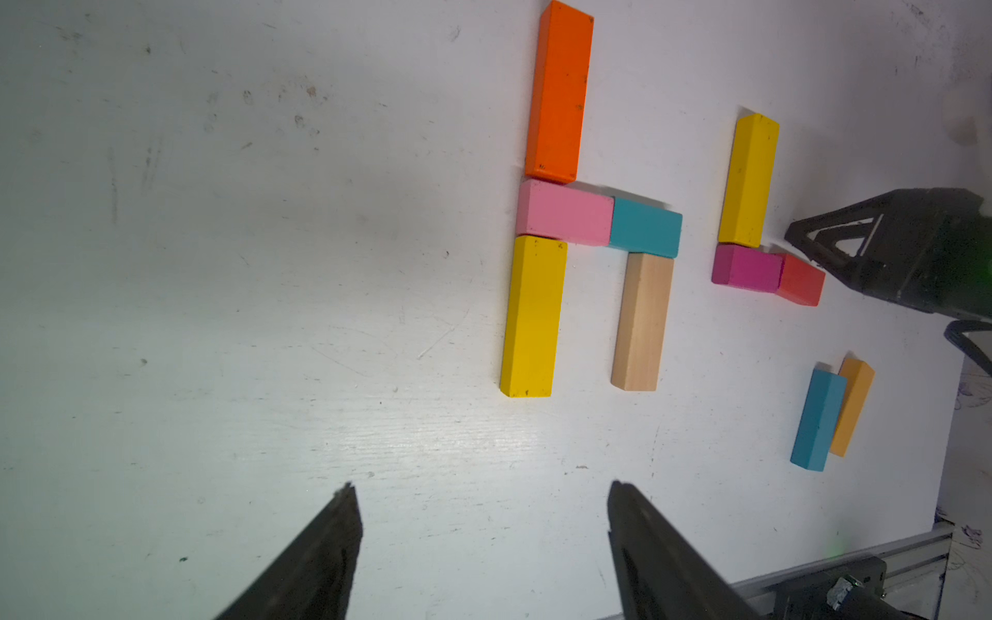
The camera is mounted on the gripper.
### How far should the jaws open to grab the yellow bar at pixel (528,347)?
3.2 centimetres

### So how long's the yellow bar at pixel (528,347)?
8.8 centimetres

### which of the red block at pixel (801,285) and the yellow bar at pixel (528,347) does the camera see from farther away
the red block

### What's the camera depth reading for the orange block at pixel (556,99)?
19.5 centimetres

